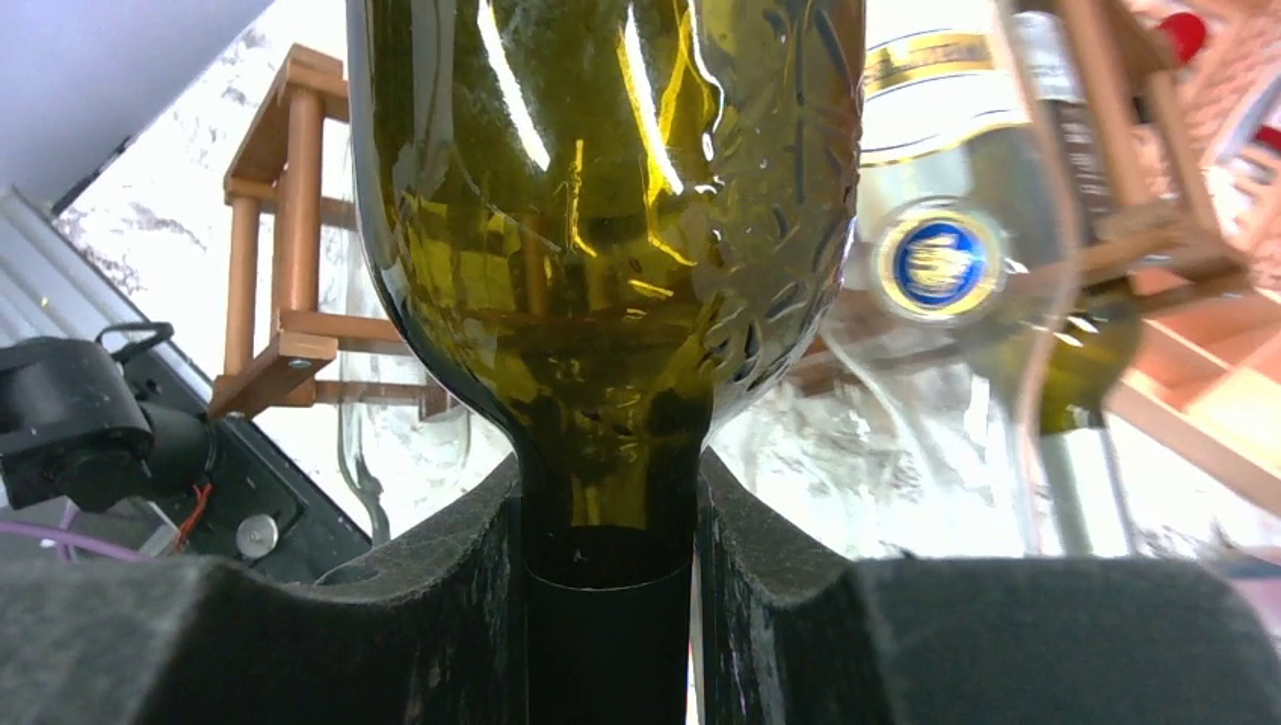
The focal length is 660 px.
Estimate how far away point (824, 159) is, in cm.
9.0
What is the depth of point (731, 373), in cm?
9.5
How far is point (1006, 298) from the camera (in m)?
0.188
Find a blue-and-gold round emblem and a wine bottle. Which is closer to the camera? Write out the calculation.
Blue-and-gold round emblem: at (940, 271), depth: about 18.7 cm
Wine bottle: at (606, 142), depth: about 7.8 cm
Depths: 7.8 < 18.7
Answer: wine bottle
